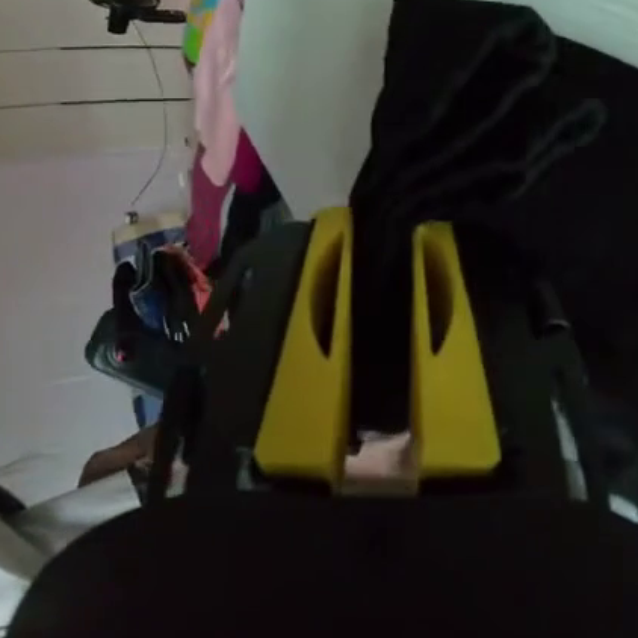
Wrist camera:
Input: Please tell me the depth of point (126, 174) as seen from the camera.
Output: about 328.0cm
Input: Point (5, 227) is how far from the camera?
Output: about 274.1cm
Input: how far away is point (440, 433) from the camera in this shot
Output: about 6.7cm
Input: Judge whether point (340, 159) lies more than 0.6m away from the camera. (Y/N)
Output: N
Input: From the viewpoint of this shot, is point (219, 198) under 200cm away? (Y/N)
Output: Y
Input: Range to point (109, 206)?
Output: about 323.4cm
